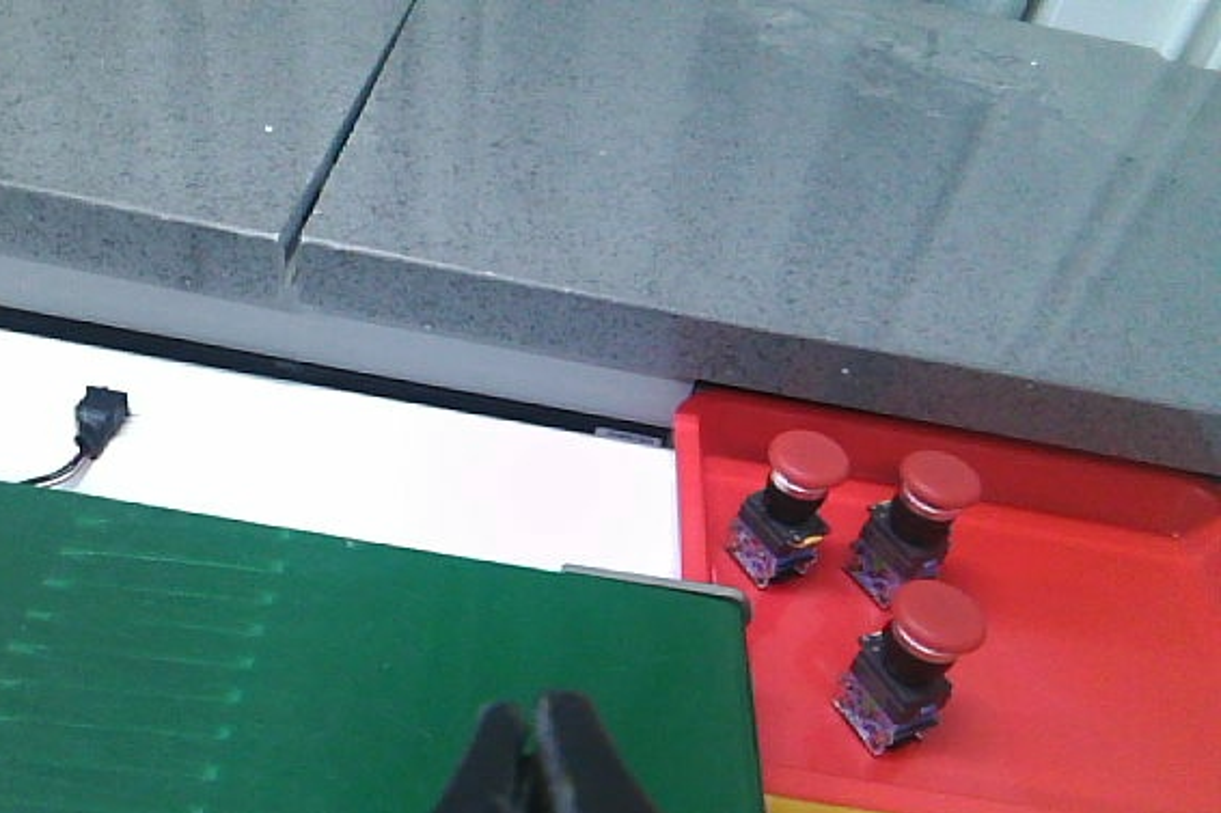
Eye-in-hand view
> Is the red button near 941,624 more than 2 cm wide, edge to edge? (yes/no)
yes
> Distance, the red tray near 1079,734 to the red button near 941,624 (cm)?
roughly 12.7 cm
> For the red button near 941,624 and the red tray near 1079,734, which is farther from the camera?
the red tray
